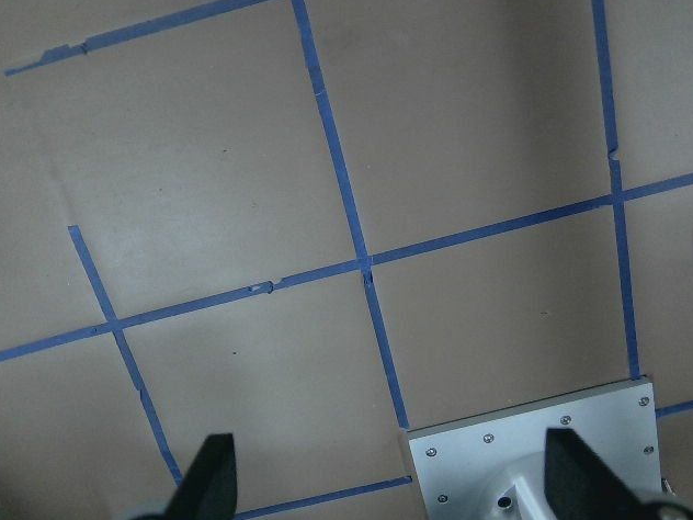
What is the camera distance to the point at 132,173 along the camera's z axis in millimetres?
446

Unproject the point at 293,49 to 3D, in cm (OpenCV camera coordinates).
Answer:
(-4.4, -17.3, 42.0)

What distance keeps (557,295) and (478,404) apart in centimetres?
13.5

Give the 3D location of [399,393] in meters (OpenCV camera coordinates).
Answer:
(0.054, 0.134, 0.514)

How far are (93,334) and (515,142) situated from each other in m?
0.43

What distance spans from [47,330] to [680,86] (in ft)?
2.02

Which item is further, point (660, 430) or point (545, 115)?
point (660, 430)

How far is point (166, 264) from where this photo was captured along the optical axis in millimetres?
471

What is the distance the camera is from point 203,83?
426 millimetres

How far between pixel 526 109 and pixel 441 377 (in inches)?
10.43

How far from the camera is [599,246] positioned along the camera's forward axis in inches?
18.66

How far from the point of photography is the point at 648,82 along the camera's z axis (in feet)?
1.42

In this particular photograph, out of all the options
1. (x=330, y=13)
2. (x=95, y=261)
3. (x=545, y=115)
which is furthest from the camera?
(x=95, y=261)

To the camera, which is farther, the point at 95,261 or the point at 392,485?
the point at 392,485

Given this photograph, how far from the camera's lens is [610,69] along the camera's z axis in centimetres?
42.9

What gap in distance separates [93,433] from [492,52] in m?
0.53

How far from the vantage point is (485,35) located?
42.0 cm

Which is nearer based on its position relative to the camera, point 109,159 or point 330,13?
point 330,13

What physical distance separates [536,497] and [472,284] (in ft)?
0.72

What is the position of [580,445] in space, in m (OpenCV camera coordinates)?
(0.060, 0.048, 0.131)

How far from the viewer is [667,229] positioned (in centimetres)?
47.1

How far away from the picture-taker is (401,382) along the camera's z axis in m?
0.51

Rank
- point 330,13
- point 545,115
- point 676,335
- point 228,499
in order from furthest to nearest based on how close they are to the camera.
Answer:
point 676,335
point 545,115
point 330,13
point 228,499
